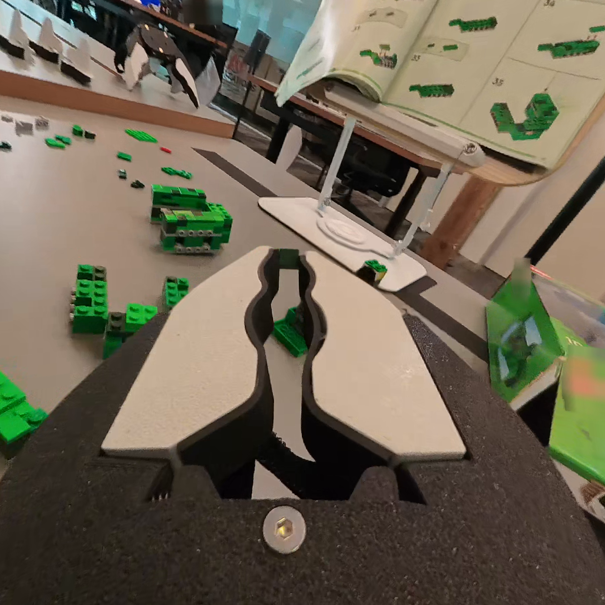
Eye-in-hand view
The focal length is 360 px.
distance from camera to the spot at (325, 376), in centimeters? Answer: 7.9cm.
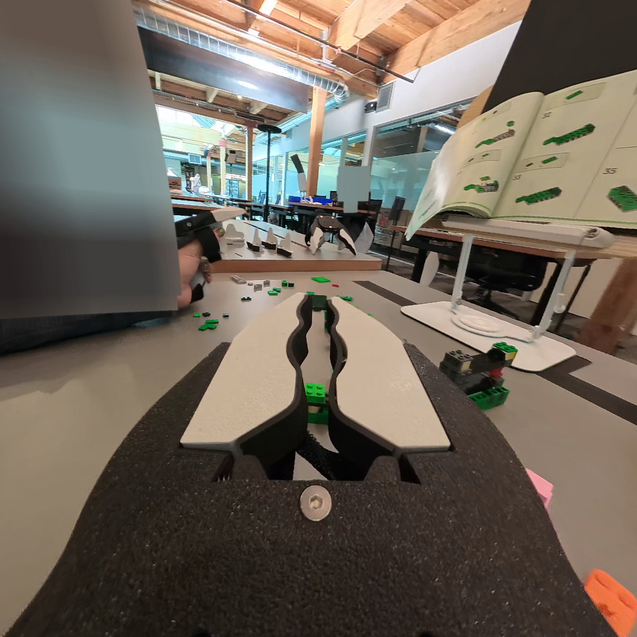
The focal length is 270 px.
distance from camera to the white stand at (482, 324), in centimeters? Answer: 43.8cm.
